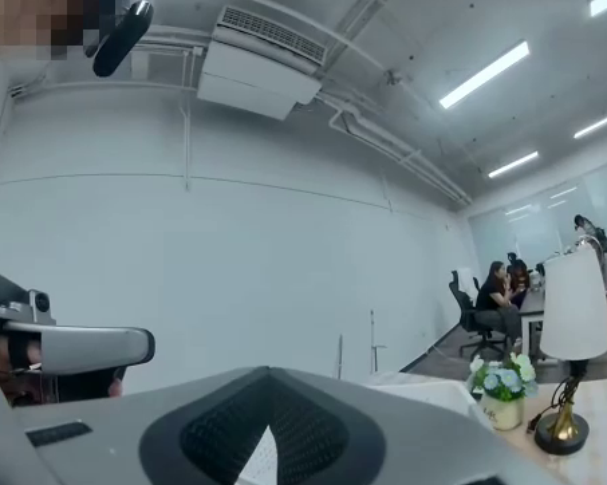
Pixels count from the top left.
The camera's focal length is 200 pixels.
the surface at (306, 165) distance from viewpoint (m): 2.05
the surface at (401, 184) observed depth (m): 3.21
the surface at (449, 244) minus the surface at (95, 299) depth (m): 3.06
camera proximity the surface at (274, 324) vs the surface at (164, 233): surface at (164, 233)
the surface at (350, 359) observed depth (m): 1.67
